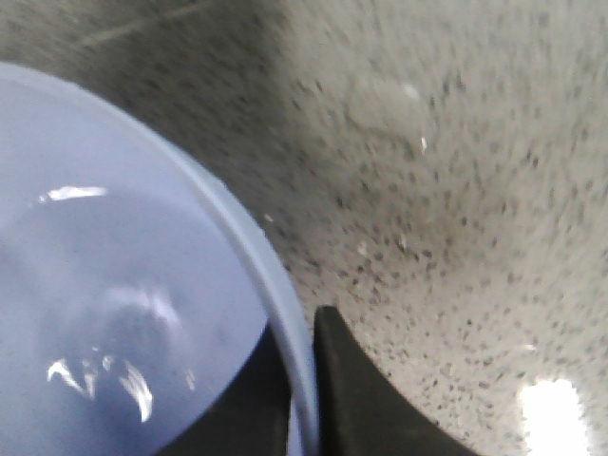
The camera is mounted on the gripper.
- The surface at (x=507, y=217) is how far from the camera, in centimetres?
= 15.2
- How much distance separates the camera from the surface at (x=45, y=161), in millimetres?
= 144
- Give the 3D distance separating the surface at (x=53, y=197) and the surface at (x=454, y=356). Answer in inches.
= 5.6
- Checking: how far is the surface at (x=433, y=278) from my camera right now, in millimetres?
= 156
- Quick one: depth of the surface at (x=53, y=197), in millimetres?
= 152
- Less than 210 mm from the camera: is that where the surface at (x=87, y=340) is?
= yes
